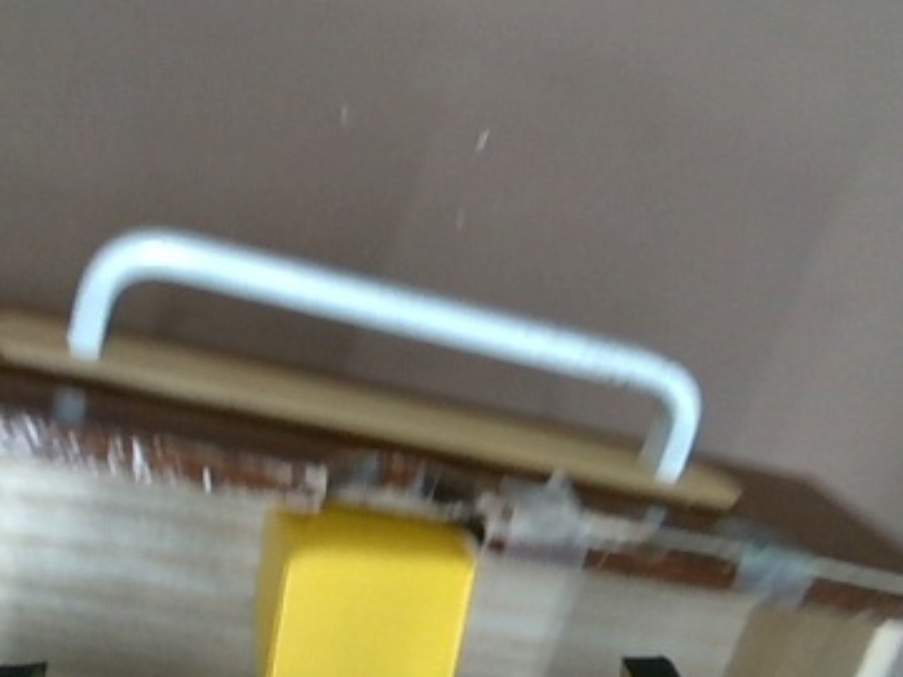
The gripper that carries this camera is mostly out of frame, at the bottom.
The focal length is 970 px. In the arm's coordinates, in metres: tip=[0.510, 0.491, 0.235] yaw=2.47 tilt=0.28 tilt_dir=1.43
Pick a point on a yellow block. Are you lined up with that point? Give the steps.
Yellow block: pixel (362, 593)
Spot straight below the gripper: (313, 512)
Error right in the picture ≈ 0.012 m
Error up in the picture ≈ -0.028 m
Picture right, in the arm's axes = (cos(yaw), sin(yaw)) = (cos(2.47), sin(2.47)) = (-0.783, 0.622)
Picture up, in the arm's axes = (-sin(yaw), cos(yaw)) = (-0.622, -0.783)
Move = error right × picture right + error up × picture up = 0.012 × (-0.783, 0.622) + (-0.028) × (-0.622, -0.783) = (0.008, 0.029) m
Goal = tip + move = (0.510, 0.491) + (0.008, 0.029) = (0.518, 0.520) m
Distance to move = √(0.008² + 0.029²) = 0.030 m
Lined up (within 0.02 m)? 0.030 ≥ 0.02, so no
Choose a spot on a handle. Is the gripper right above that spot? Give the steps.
Handle: pixel (179, 257)
Spot straight below the gripper: (313, 512)
Error right in the picture ≈ -0.026 m
Error up in the picture ≈ 0.051 m
Picture right, in the arm's axes = (cos(yaw), sin(yaw)) = (cos(2.47), sin(2.47)) = (-0.783, 0.622)
Picture up, in the arm's axes = (-sin(yaw), cos(yaw)) = (-0.622, -0.783)
Move = error right × picture right + error up × picture up = -0.026 × (-0.783, 0.622) + 0.051 × (-0.622, -0.783) = (-0.011, -0.056) m
Goal = tip + move = (0.510, 0.491) + (-0.011, -0.056) = (0.499, 0.435) m
Distance to move = √((-0.011)² + (-0.056)²) = 0.057 m
Lined up (within 0.02 m)? 0.057 ≥ 0.02, so no
